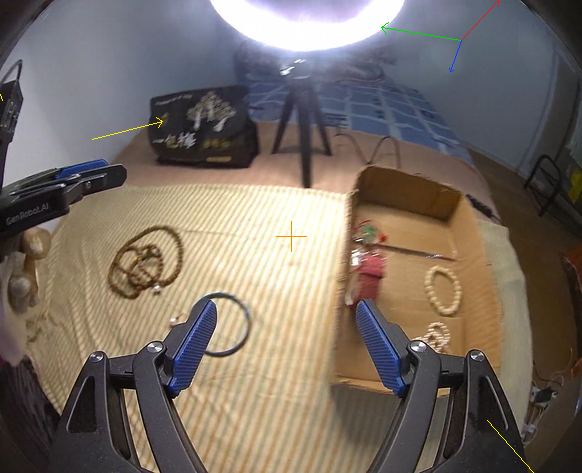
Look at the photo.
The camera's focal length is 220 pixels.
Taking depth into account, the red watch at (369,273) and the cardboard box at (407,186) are 173 millimetres apart.
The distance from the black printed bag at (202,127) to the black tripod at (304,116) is 188 millimetres.
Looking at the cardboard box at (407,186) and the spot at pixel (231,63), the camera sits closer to the cardboard box at (407,186).
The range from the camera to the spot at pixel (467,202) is 233 millimetres.
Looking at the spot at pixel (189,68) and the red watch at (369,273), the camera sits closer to the red watch at (369,273).
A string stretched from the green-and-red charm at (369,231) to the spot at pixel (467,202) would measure 156 millimetres.
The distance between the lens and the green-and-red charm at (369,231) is 274 millimetres.
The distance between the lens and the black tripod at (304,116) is 299 millimetres.
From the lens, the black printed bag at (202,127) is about 350 millimetres away.
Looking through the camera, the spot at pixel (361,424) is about 149 millimetres away.
